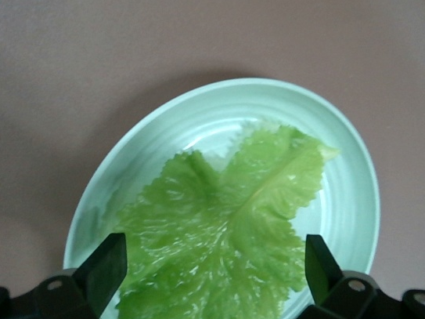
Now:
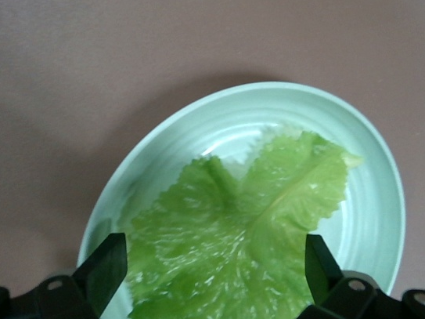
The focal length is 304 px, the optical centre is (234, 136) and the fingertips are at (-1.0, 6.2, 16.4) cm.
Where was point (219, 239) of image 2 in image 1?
[202, 230]
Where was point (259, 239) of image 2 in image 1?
[241, 229]
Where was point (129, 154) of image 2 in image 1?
[113, 148]
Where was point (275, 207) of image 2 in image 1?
[256, 198]
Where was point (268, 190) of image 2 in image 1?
[248, 182]
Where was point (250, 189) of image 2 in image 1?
[231, 181]
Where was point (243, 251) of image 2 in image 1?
[226, 241]
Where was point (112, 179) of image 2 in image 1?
[96, 174]
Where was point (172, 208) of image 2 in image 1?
[156, 200]
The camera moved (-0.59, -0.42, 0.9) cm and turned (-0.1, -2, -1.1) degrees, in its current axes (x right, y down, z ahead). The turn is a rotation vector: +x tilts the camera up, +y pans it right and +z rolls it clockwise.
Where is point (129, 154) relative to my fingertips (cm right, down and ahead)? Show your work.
Match in image 1: (113, 148)
Lens distortion: small, but the shift is too small to rely on once the turn is undone
Depth ≈ 14.8 cm
Right of the camera = (x - centre x) * depth / focal length = (129 - 234) * 14.8 / 304 = -5.1 cm
Down from the camera = (y - centre y) * depth / focal length = (154 - 136) * 14.8 / 304 = 0.9 cm
Offset = (right, down, depth) - fingertips = (-5.1, 0.9, 14.8) - (-1.0, 6.2, 16.4) = (-4.1, -5.3, -1.6) cm
Is that point where the fingertips would close? no
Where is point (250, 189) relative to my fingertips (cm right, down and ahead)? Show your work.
Match in image 1: (231, 181)
Lens distortion: small
With the camera's turn undone = (231, 181) rotated by (0.1, 2, 1.1) degrees = (241, 181)
Parallax in x = 241 - 250 = -9 px, too small to triangulate
Depth ≈ 17.5 cm
Right of the camera = (x - centre x) * depth / focal length = (250 - 234) * 17.5 / 304 = 0.9 cm
Down from the camera = (y - centre y) * depth / focal length = (189 - 136) * 17.5 / 304 = 3.1 cm
Offset = (right, down, depth) - fingertips = (0.9, 3.1, 17.5) - (-1.0, 6.2, 16.4) = (1.9, -3.1, 1.1) cm
Is that point where the fingertips would close? no
